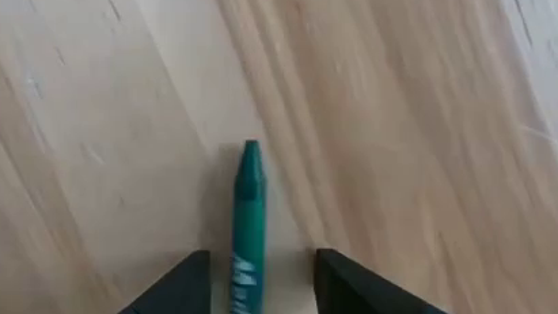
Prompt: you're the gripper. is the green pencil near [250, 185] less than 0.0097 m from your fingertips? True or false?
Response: False

